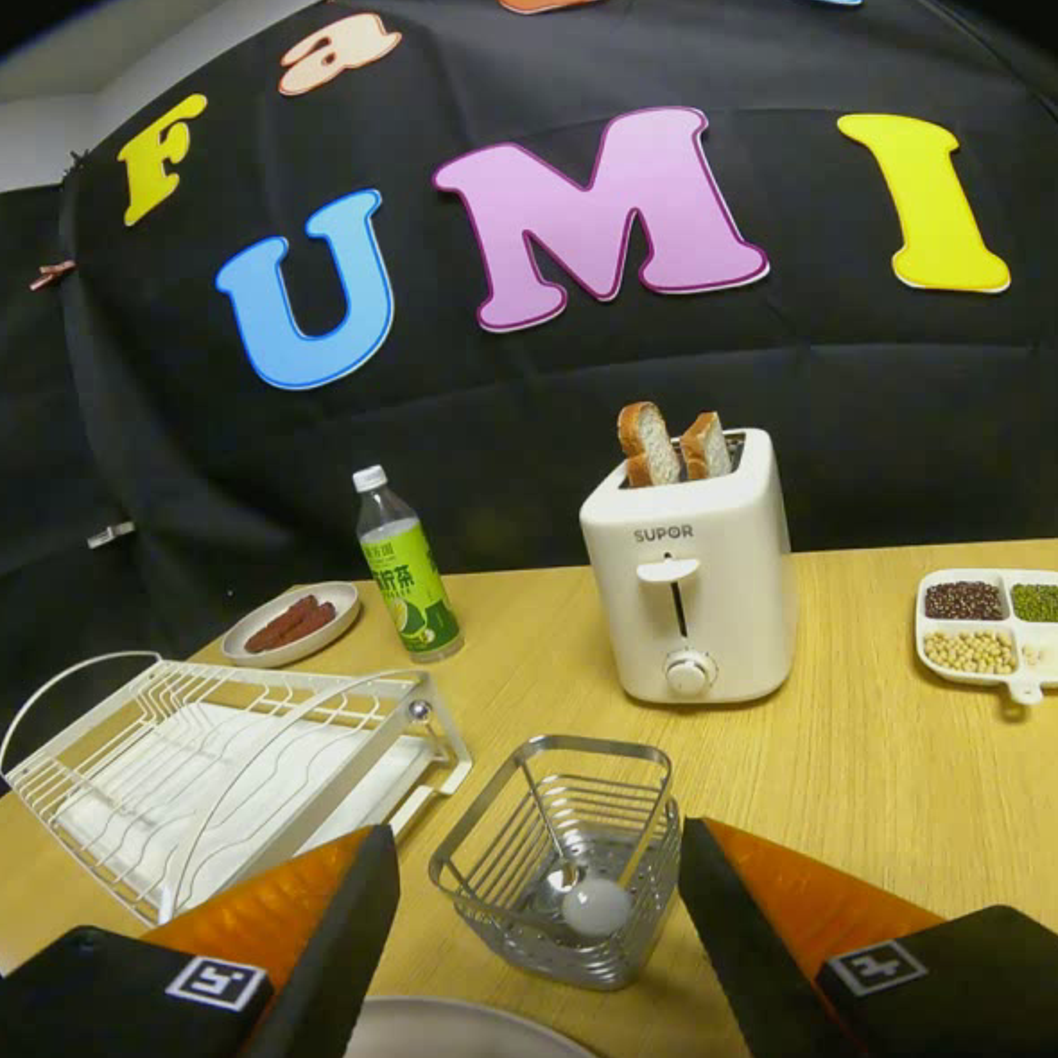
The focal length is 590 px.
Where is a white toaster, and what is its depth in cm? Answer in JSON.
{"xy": [687, 540], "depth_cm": 31.7}
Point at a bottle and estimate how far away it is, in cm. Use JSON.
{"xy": [391, 537], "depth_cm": 48.7}
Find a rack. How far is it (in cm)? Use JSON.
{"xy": [225, 764], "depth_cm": 43.1}
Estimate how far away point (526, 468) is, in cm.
69.4
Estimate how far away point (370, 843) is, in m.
0.127
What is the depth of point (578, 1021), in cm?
18.8
